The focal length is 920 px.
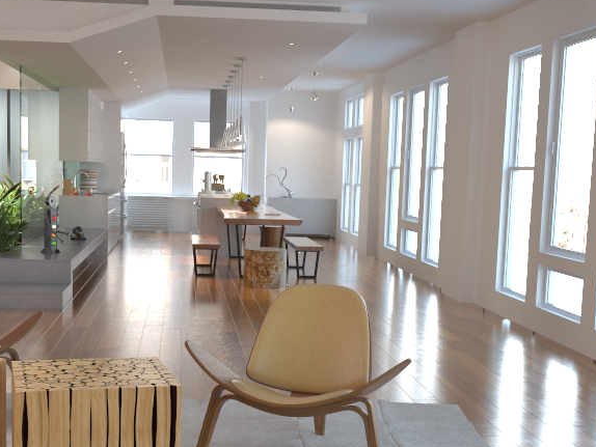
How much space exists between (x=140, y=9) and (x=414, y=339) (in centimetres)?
359

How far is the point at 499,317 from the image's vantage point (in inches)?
325

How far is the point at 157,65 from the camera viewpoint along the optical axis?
11.6m

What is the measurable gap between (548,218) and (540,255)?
1.01 feet

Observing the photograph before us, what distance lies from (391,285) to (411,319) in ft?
7.79

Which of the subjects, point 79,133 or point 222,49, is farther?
point 79,133

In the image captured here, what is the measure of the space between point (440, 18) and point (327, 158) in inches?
349

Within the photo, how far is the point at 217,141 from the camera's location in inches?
600

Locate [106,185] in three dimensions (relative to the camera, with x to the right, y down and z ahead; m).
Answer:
(-3.16, -0.63, 15.11)

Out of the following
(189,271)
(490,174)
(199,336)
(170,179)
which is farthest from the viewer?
(170,179)

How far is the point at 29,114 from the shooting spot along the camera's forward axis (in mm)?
10163

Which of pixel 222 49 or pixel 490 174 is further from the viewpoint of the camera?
pixel 222 49

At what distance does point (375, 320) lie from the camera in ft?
25.7

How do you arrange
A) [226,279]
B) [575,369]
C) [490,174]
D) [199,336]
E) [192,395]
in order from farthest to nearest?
1. [226,279]
2. [490,174]
3. [199,336]
4. [575,369]
5. [192,395]

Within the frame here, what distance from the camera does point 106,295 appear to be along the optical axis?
28.9ft

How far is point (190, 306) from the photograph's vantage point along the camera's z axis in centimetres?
828

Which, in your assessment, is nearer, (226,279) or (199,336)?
(199,336)

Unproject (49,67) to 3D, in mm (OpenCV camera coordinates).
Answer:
(-2672, -1669, 9909)

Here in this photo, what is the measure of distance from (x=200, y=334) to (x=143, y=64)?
5.04m

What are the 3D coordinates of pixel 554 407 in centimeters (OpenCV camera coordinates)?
(142, 102, 509)

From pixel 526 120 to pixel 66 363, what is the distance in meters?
5.85

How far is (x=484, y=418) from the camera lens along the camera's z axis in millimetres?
4790

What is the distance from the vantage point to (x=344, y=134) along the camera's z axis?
16732 mm
